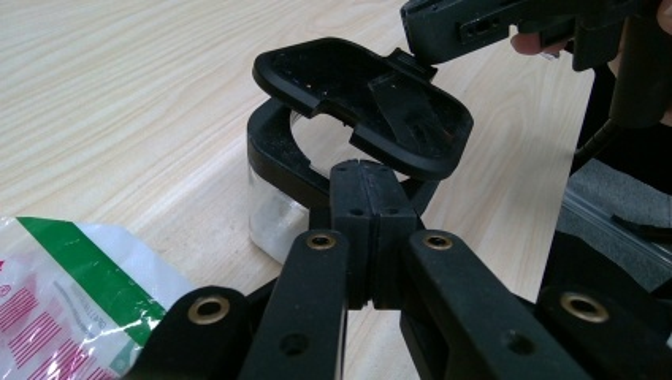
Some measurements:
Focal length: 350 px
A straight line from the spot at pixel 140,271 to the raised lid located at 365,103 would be 10.1cm long.
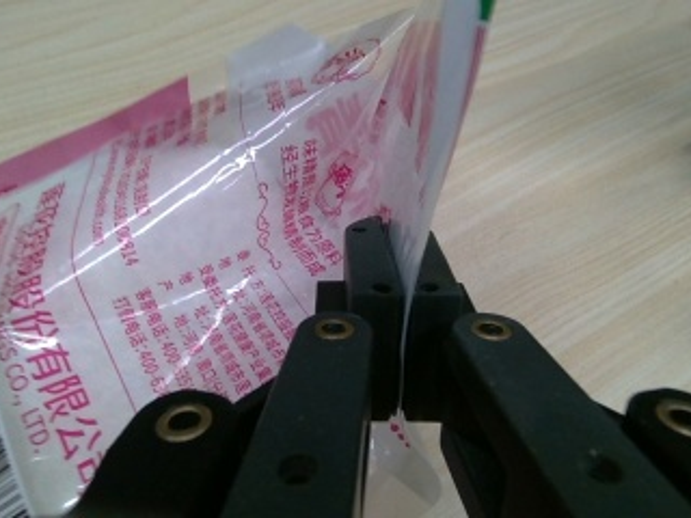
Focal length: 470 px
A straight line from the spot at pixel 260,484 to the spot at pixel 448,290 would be 4.7cm long.
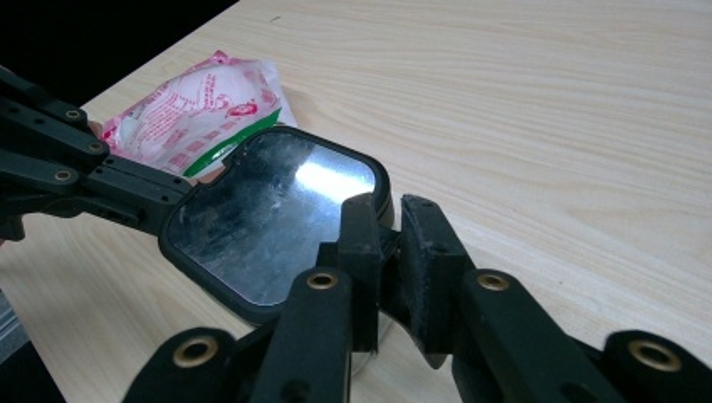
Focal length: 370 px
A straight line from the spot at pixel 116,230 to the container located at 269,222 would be 22.6cm long.
